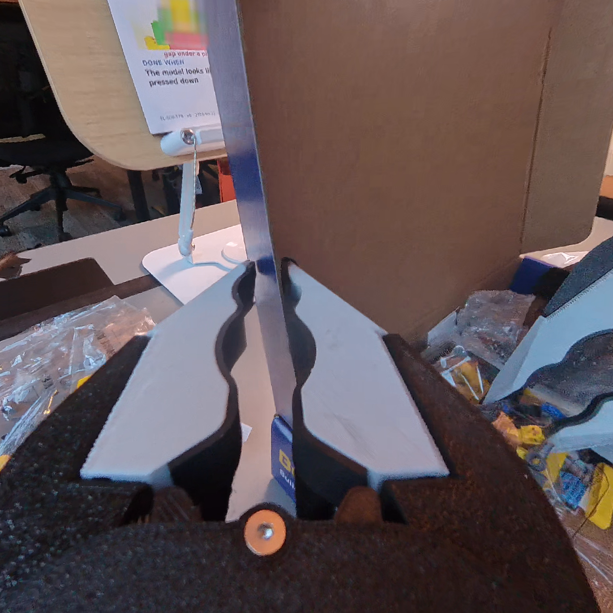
<question>Give me the depth of the spot at (x=213, y=435).
Options: 6.9 cm | 3.2 cm | 4.7 cm | 10.1 cm</question>
<answer>6.9 cm</answer>
<question>Which is the more distant of the spot at (x=390, y=512) and the spot at (x=429, y=79)?
Options: the spot at (x=390, y=512) | the spot at (x=429, y=79)</question>
<answer>the spot at (x=429, y=79)</answer>
<question>What is the Euclidean distance between the spot at (x=6, y=236) and the spot at (x=525, y=523)?
Options: 1167.7 cm | 118.7 cm | 254.3 cm | 544.9 cm</question>
<answer>254.3 cm</answer>
